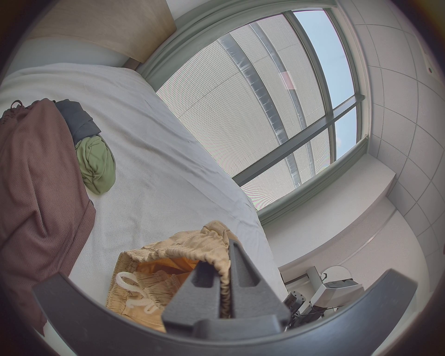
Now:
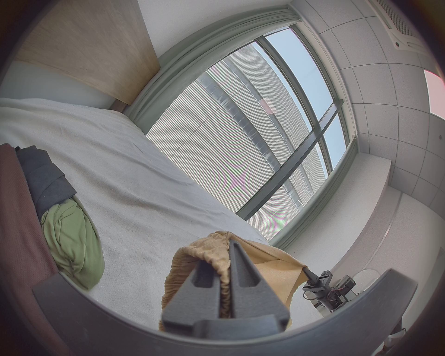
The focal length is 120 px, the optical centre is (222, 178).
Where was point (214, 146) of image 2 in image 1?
[221, 109]
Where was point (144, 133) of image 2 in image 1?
[155, 90]
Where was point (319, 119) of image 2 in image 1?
[334, 107]
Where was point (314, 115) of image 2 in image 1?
[329, 101]
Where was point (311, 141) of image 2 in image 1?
[321, 125]
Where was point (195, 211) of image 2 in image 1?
[192, 163]
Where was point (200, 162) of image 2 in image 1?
[206, 123]
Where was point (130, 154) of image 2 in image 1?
[141, 108]
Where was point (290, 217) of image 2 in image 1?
[284, 193]
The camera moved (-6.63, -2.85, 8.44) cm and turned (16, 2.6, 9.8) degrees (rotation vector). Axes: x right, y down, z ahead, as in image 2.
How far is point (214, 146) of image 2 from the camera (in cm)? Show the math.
Match in image 1: (221, 109)
Lens distortion: too large to triangulate
Depth by eye ~ 114.8 cm
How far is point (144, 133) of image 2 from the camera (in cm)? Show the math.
Match in image 1: (155, 90)
Lens distortion: too large to triangulate
Depth by eye ~ 83.4 cm
